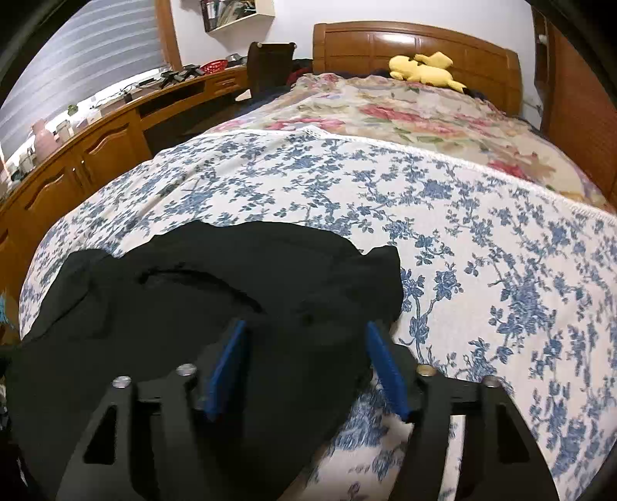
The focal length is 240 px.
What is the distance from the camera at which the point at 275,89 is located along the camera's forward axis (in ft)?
3.464

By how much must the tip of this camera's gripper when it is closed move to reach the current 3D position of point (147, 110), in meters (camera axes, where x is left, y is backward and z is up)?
(0.816, -0.714, 0.828)

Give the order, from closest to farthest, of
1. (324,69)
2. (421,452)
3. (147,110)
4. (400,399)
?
(421,452)
(400,399)
(147,110)
(324,69)

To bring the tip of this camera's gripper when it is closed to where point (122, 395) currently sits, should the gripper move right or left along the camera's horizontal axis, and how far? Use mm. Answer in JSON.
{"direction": "left", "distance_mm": 59}

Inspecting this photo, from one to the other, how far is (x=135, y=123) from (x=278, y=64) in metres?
0.793

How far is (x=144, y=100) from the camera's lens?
2.559 feet

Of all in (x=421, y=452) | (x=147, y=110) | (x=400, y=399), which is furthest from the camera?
(x=147, y=110)

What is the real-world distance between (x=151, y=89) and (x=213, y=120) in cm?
54.2

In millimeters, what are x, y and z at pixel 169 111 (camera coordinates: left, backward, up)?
(730, -942, 819)

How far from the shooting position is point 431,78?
0.903m

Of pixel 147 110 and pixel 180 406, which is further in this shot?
pixel 147 110

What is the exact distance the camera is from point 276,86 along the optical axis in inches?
41.25

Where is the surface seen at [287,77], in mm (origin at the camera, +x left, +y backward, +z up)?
(104, -1086, 1086)

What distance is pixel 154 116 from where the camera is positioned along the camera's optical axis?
879mm

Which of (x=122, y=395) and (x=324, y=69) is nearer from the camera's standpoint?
(x=122, y=395)

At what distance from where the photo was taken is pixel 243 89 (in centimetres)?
134.6

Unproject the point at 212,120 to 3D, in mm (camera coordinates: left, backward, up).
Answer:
(593, -1250, 918)

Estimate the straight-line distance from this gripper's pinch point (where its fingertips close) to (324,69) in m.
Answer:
1.765

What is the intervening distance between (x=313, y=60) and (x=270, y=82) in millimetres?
586

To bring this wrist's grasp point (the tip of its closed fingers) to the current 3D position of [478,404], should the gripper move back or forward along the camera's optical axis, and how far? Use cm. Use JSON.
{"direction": "back", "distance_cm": 7.9}

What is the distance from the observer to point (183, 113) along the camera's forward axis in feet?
3.456

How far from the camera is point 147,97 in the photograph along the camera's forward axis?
0.783 metres

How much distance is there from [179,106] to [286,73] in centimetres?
63.9

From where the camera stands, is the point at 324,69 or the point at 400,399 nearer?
the point at 400,399

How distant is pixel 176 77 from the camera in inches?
41.89

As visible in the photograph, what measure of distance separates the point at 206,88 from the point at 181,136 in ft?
1.169
